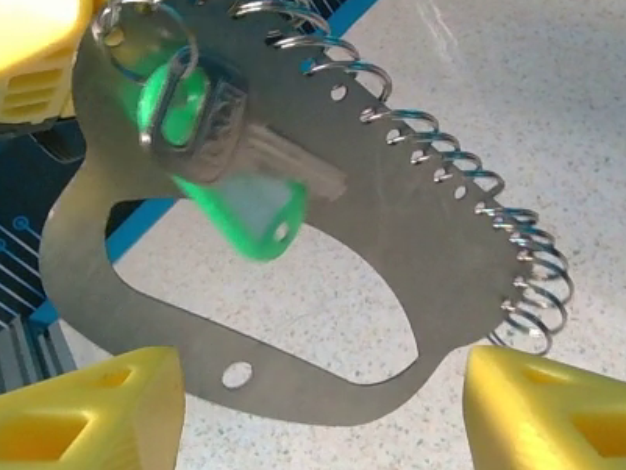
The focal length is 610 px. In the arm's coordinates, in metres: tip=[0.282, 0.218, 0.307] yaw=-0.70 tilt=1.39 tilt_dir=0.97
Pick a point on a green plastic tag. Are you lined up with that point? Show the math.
Green plastic tag: at (256, 208)
Spot straight below the gripper: below the image
Gap right in the image ≈ -0.011 m
Gap up in the image ≈ 0.036 m
Image right, in the arm's axes = (cos(yaw), sin(yaw)) = (cos(-0.70), sin(-0.70)) = (0.765, -0.644)
Image up, in the arm's axes = (-sin(yaw), cos(yaw)) = (0.644, 0.765)
Move = gap right × image right + gap up × image up = -0.011 × (0.765, -0.644) + 0.036 × (0.644, 0.765) = (0.015, 0.035) m
Target = tip + move = (0.282, 0.218) + (0.015, 0.035) = (0.297, 0.253) m
Distance to move = √(0.015² + 0.035²) = 0.038 m
Lined up (within 0.02 m)? 0.038 ≥ 0.02, so no
